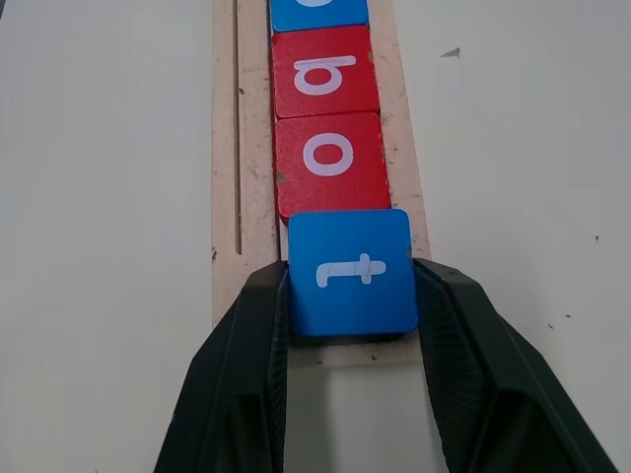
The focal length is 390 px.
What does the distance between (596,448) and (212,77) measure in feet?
0.433

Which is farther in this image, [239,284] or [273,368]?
[239,284]

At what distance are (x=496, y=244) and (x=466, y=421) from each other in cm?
6.3

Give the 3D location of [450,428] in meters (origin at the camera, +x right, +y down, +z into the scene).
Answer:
(0.027, 0.037, 0.074)

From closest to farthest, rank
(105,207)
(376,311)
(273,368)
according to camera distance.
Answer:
(273,368), (376,311), (105,207)

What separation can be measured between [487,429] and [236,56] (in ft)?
0.411

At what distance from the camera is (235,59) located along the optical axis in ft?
0.421

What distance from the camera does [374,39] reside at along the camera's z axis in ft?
0.420

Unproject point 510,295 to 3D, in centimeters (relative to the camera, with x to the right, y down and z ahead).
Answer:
(5.8, 1.7, 11.1)

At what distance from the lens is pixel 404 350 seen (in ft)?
0.336

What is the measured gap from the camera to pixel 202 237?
0.118 metres

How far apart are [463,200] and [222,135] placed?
7.7cm

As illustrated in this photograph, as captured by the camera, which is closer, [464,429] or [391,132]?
[464,429]

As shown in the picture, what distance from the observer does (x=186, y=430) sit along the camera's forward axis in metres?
0.056

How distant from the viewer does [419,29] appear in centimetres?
13.5

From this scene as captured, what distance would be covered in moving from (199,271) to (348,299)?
0.049 m

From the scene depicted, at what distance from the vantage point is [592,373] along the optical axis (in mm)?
105

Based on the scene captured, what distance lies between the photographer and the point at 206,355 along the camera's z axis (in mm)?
66

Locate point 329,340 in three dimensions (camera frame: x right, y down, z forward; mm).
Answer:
(5, 28, 106)

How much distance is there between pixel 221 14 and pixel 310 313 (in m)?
0.109

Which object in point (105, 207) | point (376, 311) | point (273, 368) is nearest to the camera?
point (273, 368)

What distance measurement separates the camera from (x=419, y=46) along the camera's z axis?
133 millimetres
